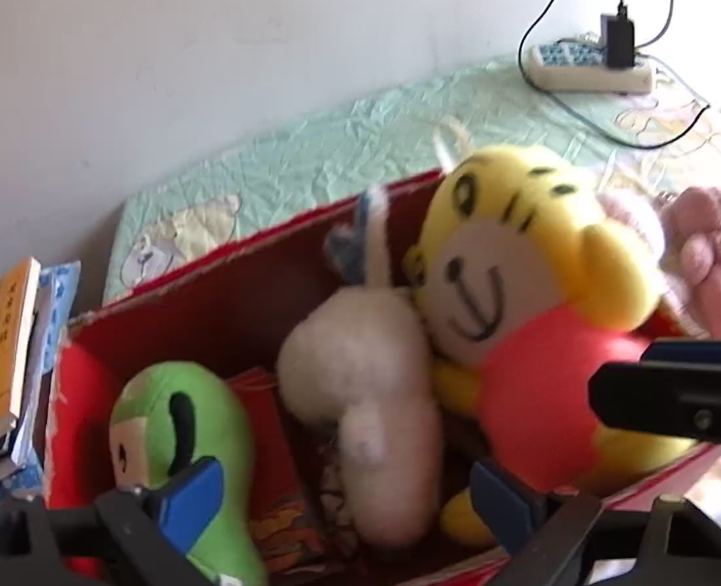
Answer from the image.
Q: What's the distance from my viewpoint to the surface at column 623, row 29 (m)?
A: The depth is 0.468 metres.
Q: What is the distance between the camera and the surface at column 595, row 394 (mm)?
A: It's about 115 millimetres away.
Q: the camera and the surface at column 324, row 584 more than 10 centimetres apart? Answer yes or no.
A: yes
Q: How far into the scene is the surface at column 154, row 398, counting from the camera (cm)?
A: It's about 21.0 centimetres away.
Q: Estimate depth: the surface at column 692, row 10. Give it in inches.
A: Estimated at 24.5 inches.
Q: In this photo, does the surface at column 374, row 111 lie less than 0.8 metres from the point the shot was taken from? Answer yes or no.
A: yes
